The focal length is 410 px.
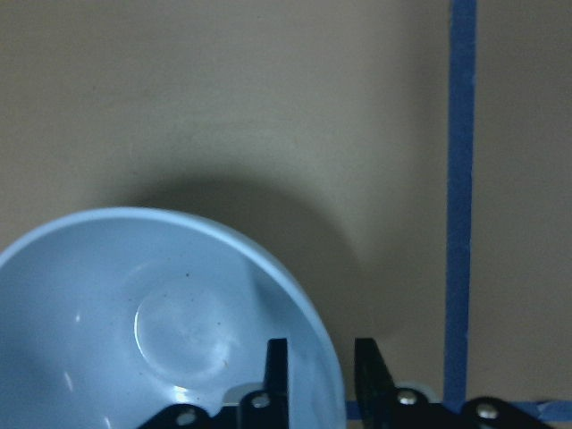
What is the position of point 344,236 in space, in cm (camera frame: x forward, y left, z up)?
(18.3, -2.5, -0.9)

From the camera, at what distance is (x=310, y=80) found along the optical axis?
17.2 centimetres

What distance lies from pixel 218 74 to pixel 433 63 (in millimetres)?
88

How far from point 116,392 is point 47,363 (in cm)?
3.3

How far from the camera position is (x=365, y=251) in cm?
18.3

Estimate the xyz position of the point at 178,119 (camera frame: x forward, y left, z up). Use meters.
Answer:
(0.180, 0.048, 0.042)

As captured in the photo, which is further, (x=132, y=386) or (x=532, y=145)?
(x=132, y=386)

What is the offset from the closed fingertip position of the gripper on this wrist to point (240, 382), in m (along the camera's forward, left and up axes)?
(0.030, 0.034, -0.019)

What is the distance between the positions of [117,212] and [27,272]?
51mm

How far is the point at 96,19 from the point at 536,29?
179 mm

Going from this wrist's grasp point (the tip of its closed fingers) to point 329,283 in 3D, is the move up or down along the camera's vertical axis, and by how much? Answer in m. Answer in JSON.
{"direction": "up", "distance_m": 0.027}

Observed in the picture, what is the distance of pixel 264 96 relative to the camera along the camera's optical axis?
17.5 cm

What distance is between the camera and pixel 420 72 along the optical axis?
0.167m

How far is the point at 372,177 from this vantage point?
0.177 m

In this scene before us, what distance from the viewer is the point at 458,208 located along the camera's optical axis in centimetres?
17.6

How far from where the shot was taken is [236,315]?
0.185 meters

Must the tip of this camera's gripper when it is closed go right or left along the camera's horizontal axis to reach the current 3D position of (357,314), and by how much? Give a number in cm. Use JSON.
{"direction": "right", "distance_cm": 1.9}

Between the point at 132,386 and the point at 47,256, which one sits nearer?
the point at 47,256

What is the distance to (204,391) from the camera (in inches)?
7.59

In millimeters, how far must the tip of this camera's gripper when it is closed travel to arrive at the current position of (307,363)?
10

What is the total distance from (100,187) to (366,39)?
13.3 cm

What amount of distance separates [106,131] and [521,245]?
18.7 cm

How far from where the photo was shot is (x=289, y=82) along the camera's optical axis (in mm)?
173

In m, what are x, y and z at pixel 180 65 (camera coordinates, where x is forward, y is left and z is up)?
(0.176, 0.045, 0.064)

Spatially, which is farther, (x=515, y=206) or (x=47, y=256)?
(x=515, y=206)
